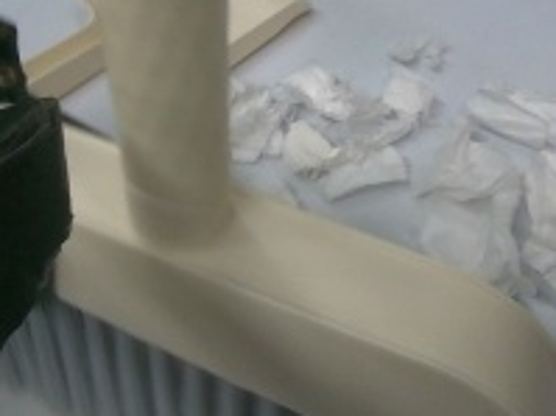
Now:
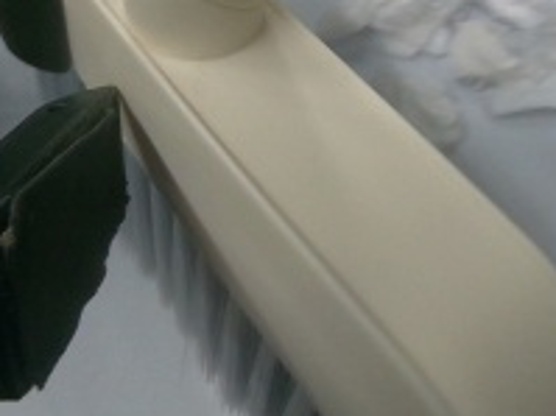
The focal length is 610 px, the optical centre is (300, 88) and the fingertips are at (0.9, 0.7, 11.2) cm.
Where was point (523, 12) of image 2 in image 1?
[339, 106]
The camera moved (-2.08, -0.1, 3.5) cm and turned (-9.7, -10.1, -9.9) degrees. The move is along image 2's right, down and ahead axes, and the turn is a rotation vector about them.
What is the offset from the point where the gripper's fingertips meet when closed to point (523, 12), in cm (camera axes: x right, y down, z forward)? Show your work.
Match in image 1: (339, 106)
Lens distortion: small
Without the rotation = (339, 106) rotated by (9.7, 10.1, 9.9) degrees = (455, 18)
Shift in x = 455 - 523 = -68 px
Pixels from centre = 455 - 300 = 155 px
Depth = (focal length * move right - pixels from centre * move ahead) / shift = (610 * (-2.08) - 155 * 3.5) / (-68) = (-1268.8 - 542.5) / (-68) = -1811.3 / (-68) = 26.6 cm
Right of the camera = (x - centre x) * depth / focal length = (523 - 300) * 26.6 / 610 = 9.7 cm
Down from the camera = (y - centre y) * depth / focal length = (12 - 88) * 26.6 / 610 = -3.3 cm
Offset = (right, down, depth) - fingertips = (9.7, -3.3, 26.6) - (0.9, 0.7, 11.2) = (8.8, -4.0, 15.4) cm
Would the fingertips close on that exact spot? no
